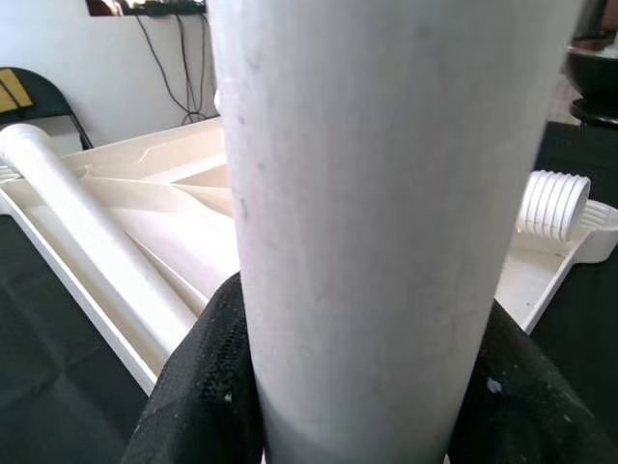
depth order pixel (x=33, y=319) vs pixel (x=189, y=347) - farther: Pixel (x=33, y=319).
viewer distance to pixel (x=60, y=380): 0.215 m.
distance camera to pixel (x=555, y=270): 0.285 m.
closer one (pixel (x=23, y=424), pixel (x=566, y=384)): Pixel (x=566, y=384).
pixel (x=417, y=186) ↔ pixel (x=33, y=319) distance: 0.285 m.
